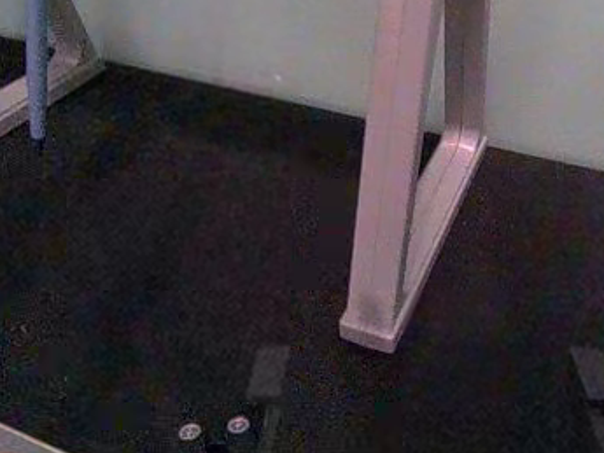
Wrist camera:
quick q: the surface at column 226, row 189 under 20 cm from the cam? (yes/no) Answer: No
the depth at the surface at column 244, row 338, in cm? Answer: 31.6 cm
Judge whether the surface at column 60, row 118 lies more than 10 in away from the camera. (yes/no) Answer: Yes
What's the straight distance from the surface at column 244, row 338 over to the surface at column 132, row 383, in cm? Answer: 4.8 cm
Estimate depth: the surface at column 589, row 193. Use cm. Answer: 37.3 cm
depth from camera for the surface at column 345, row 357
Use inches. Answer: 12.0 in
